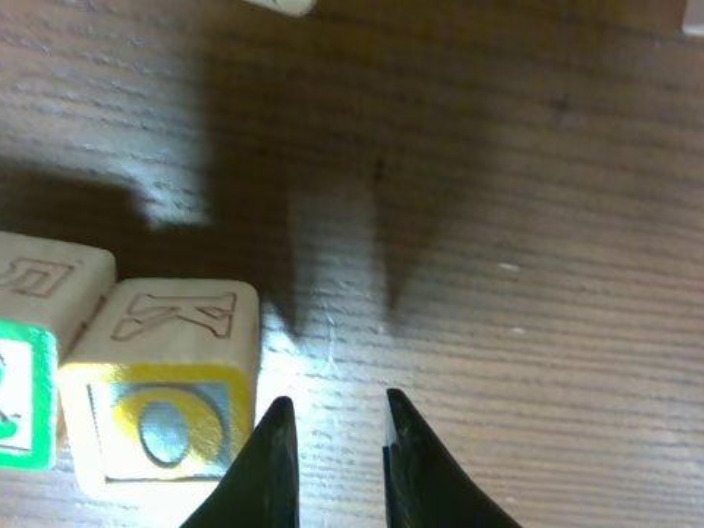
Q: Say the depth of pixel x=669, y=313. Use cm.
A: 12.0 centimetres
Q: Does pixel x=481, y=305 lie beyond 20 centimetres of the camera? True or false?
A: false
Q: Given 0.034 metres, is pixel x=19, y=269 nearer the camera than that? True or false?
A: false
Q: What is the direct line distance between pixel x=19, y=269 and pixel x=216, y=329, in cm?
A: 3.6 centimetres
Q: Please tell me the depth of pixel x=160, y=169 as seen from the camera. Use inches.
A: 3.6 inches
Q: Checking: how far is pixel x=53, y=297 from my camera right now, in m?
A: 0.076 metres
